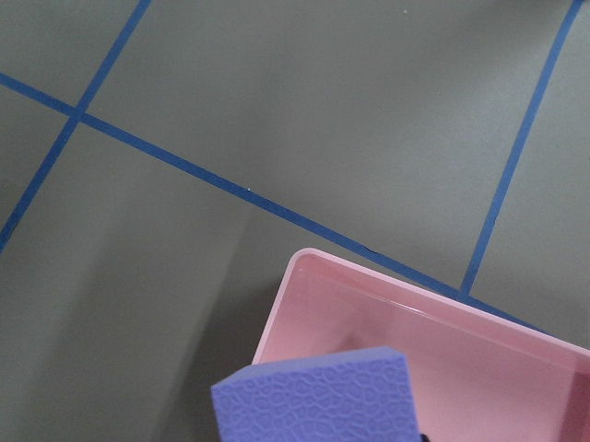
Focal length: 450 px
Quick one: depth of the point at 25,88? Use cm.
41.8 cm

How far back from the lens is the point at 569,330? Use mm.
432 mm

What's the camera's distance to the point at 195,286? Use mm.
406 mm

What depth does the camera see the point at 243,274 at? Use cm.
41.1 cm

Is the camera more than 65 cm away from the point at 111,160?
no

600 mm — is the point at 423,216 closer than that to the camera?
yes

